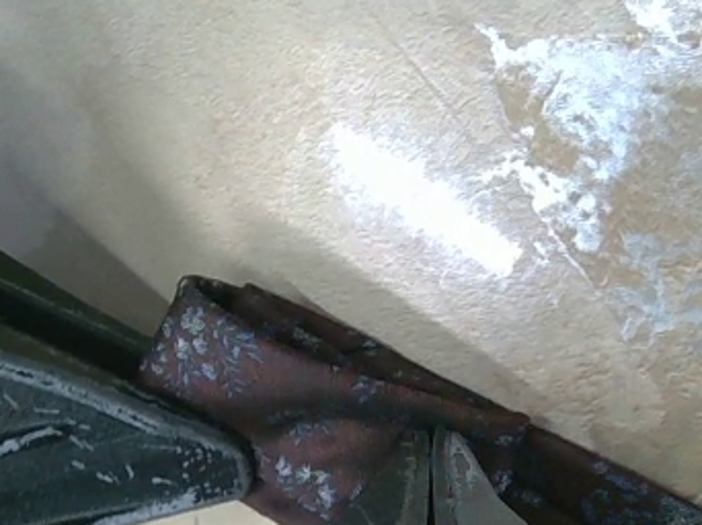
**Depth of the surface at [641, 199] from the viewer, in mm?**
135mm.

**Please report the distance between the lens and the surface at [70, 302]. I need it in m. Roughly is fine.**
0.17m.

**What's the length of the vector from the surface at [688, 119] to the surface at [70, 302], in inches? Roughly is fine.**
5in.

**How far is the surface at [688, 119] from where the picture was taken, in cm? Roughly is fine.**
13cm.

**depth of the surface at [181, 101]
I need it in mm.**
180mm.

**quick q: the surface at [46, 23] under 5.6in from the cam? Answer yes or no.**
No.

